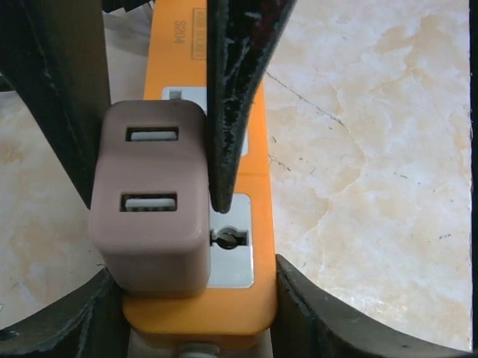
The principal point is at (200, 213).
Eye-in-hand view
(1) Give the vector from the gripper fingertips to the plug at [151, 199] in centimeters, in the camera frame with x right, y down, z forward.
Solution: (-1.1, -2.2, -6.6)
